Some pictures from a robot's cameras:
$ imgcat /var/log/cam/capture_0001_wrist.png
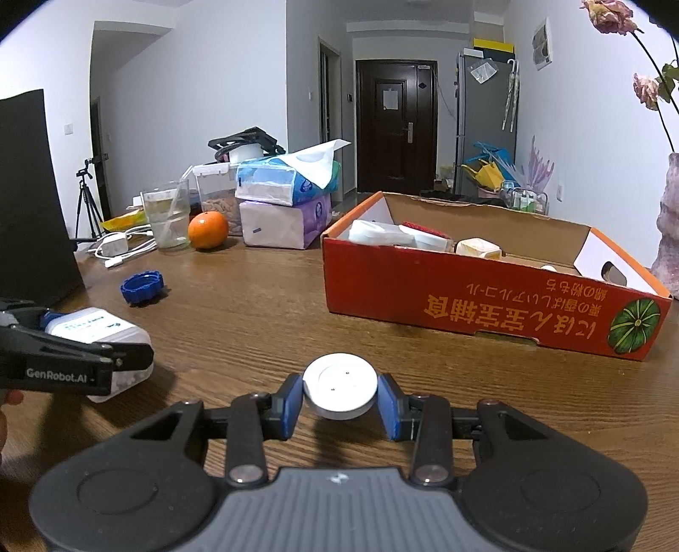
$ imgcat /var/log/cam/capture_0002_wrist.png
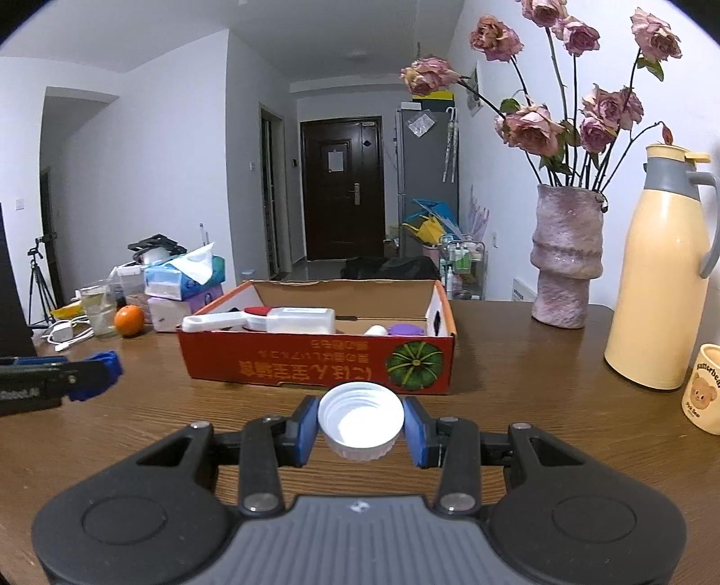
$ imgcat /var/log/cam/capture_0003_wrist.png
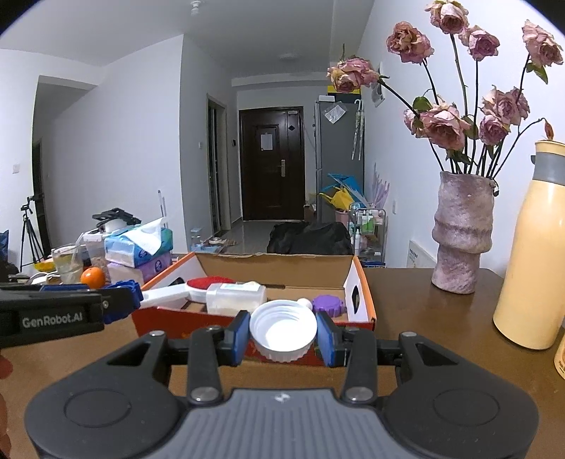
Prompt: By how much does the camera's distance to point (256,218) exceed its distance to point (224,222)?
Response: With point (224,222) set to zero depth, point (256,218) sits at 86.3cm.

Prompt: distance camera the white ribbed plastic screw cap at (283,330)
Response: Judging by eye, the white ribbed plastic screw cap at (283,330) is 13.6cm from the camera.

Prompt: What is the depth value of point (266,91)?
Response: The estimated depth of point (266,91) from the camera is 409.3cm.

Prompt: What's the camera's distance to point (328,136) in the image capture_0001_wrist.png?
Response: The camera sees point (328,136) in the image capture_0001_wrist.png at a depth of 343.9cm.

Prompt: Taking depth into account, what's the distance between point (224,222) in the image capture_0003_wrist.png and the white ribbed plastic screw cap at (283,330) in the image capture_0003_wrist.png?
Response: Measured in 3D, the distance from point (224,222) in the image capture_0003_wrist.png to the white ribbed plastic screw cap at (283,330) in the image capture_0003_wrist.png is 407.4cm.

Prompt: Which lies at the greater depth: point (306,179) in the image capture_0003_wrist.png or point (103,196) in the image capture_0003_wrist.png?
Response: Of the pair point (306,179) in the image capture_0003_wrist.png and point (103,196) in the image capture_0003_wrist.png, the one farther out is point (306,179) in the image capture_0003_wrist.png.

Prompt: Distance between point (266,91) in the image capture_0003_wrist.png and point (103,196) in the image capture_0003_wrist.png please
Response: distance from point (266,91) in the image capture_0003_wrist.png to point (103,196) in the image capture_0003_wrist.png is roughly 326.9cm

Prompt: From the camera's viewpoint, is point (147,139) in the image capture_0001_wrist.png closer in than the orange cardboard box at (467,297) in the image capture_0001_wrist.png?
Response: No.

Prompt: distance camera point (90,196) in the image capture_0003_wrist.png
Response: Point (90,196) in the image capture_0003_wrist.png has a depth from the camera of 271.6cm.

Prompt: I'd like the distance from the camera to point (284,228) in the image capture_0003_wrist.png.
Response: Relative to the camera, point (284,228) in the image capture_0003_wrist.png sits at a depth of 158.6cm.

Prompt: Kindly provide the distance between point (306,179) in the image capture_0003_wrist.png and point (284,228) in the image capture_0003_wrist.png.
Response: The distance of point (306,179) in the image capture_0003_wrist.png from point (284,228) in the image capture_0003_wrist.png is about 328.4cm.

